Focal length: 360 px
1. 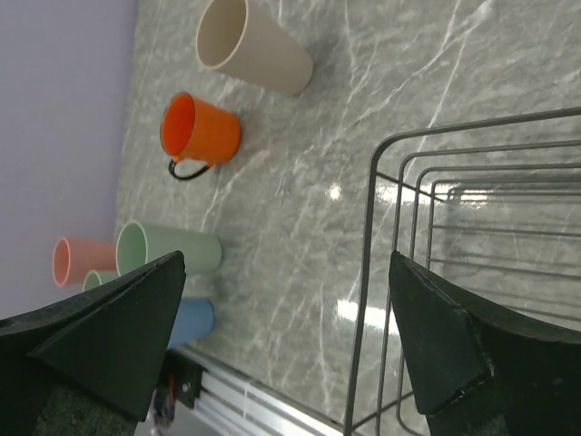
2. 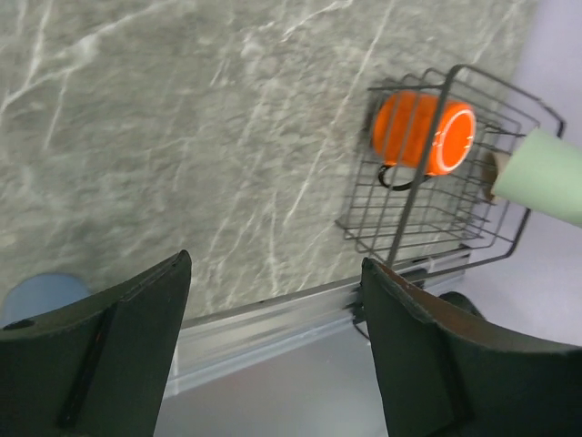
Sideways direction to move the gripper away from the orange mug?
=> left
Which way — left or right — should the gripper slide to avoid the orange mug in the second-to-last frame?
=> right
